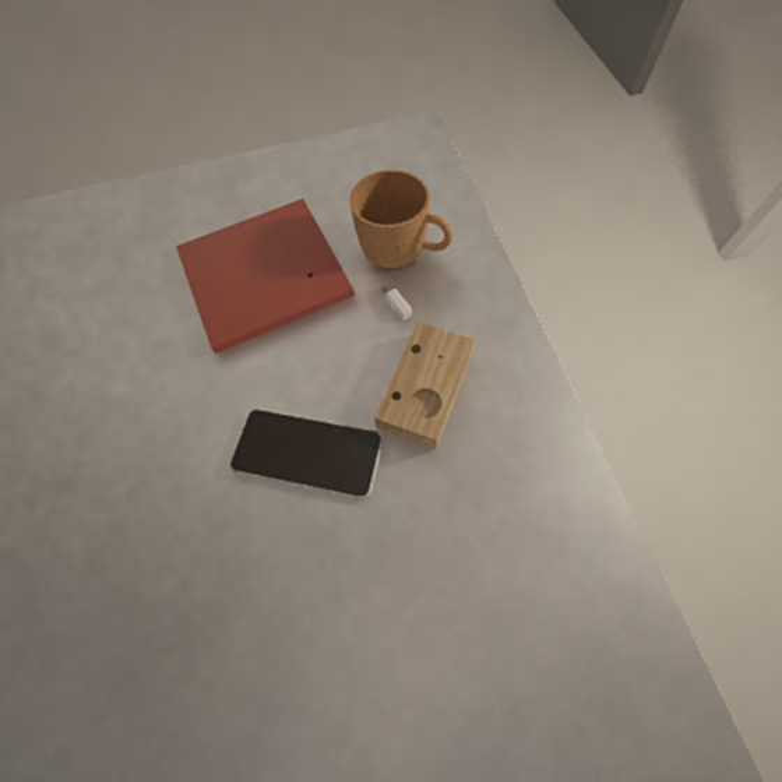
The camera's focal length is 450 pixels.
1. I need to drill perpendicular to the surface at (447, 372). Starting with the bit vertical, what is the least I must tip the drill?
0 deg
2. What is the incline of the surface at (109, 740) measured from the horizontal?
0 deg
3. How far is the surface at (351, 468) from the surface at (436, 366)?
139 mm
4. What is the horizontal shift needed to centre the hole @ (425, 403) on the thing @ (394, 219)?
244 mm
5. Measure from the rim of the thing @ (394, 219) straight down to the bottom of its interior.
72 mm
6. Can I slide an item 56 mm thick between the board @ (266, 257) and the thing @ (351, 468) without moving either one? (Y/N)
Y
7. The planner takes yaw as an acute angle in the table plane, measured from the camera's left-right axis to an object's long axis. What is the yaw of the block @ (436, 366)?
68 deg
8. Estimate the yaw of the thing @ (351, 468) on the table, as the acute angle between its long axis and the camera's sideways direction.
12 deg
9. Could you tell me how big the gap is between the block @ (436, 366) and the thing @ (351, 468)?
5 mm
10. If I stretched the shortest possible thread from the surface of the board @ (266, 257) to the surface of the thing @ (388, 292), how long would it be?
32 mm
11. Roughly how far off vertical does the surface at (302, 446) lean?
90 deg
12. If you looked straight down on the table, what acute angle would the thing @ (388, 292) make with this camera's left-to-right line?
57 deg
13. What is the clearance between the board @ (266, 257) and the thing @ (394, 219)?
34 mm
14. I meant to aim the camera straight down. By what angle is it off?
25 deg
